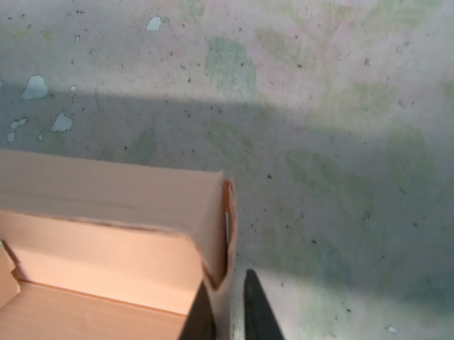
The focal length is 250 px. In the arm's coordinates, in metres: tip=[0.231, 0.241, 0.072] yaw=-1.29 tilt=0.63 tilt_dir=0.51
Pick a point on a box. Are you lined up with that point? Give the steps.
Box: at (62, 282)
Spot straight below the gripper: (241, 244)
Gap right in the image ≈ -0.109 m
Gap up in the image ≈ -0.021 m
Image right, in the arm's axes = (cos(yaw), sin(yaw)) = (cos(-1.29), sin(-1.29)) = (0.277, -0.961)
Image up, in the arm's axes = (-sin(yaw), cos(yaw)) = (0.961, 0.277)
Move = gap right · image right + gap up · image up = -0.109 · (0.277, -0.961) + (-0.021) · (0.961, 0.277) = (-0.050, 0.099) m
Target = tip + move = (0.231, 0.241) + (-0.050, 0.099) = (0.181, 0.340) m
Length of the move = √((-0.050)² + 0.099²) = 0.111 m
Lined up (within 0.02 m)? 0.111 ≥ 0.02, so no
